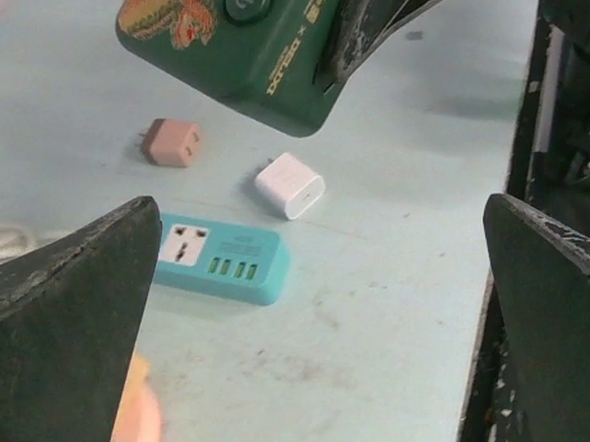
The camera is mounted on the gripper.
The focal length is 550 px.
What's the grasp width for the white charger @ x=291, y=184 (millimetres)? Around 50 millimetres across.
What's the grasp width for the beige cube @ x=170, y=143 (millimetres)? Around 52 millimetres across.
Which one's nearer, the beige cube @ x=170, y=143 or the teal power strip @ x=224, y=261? The closer one is the teal power strip.
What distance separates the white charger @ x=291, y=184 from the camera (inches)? 18.1 inches.
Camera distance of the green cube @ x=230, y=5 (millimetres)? I'd say 150 millimetres.
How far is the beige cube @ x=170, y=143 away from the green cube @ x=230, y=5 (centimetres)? 38.4 centimetres or so.
